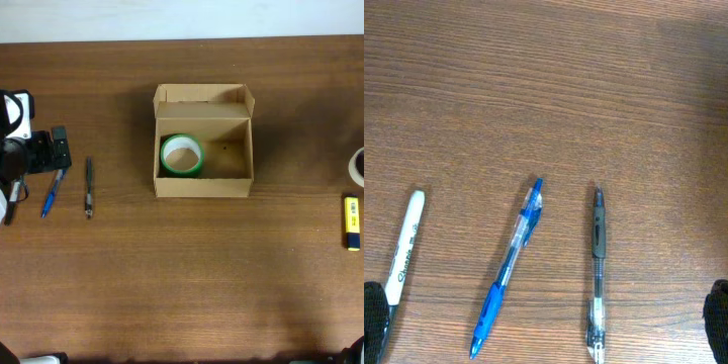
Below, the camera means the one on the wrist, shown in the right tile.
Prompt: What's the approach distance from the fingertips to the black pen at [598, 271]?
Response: roughly 13.4 cm

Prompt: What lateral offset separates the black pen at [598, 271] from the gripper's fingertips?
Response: right: 3.7 cm

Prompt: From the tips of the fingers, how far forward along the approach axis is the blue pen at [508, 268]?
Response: roughly 12.8 cm

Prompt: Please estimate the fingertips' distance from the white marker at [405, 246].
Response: roughly 18.7 cm

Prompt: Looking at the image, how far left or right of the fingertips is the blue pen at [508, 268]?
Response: left: 3.4 cm

